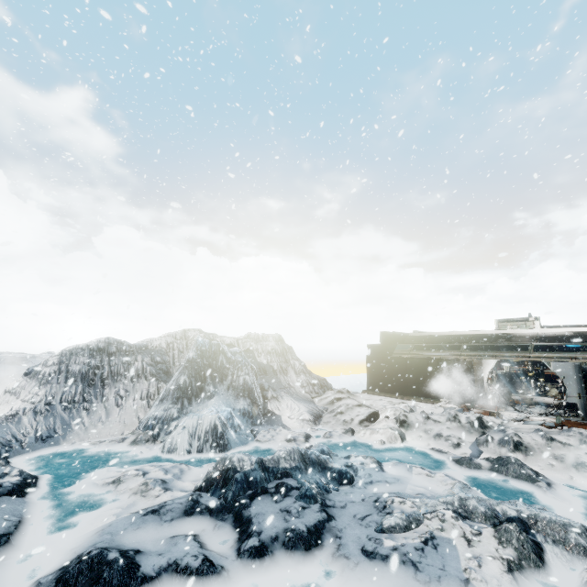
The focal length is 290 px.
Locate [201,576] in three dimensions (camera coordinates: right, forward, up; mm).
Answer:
(-1883, 5996, -5781)

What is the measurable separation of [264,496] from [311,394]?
14.0 m

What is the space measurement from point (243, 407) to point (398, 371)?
11.7 metres

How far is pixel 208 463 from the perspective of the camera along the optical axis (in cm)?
1184

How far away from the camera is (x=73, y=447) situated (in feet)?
45.3

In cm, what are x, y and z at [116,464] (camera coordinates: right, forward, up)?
(-729, 1212, -706)

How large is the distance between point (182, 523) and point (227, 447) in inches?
210

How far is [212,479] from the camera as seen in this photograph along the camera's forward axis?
9.34 meters

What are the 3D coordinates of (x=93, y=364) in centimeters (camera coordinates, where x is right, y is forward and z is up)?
(-1241, 1817, -440)

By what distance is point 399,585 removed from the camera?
231 inches

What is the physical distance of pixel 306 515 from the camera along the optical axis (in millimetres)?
7680

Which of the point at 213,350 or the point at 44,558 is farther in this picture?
the point at 213,350

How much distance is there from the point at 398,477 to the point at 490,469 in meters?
3.71

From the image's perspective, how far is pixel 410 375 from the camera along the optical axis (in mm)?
21000

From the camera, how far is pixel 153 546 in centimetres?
692

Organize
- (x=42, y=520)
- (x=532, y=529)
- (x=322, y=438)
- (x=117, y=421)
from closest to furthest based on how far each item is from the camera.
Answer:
1. (x=532, y=529)
2. (x=42, y=520)
3. (x=322, y=438)
4. (x=117, y=421)

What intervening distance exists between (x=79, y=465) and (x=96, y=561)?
8146 mm

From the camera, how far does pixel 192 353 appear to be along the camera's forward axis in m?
20.0

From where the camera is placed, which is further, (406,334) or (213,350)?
(406,334)

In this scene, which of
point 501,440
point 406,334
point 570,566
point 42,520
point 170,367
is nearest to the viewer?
point 570,566

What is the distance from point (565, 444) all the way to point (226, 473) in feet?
43.1

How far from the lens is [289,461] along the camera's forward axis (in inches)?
386

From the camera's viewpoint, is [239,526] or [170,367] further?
[170,367]
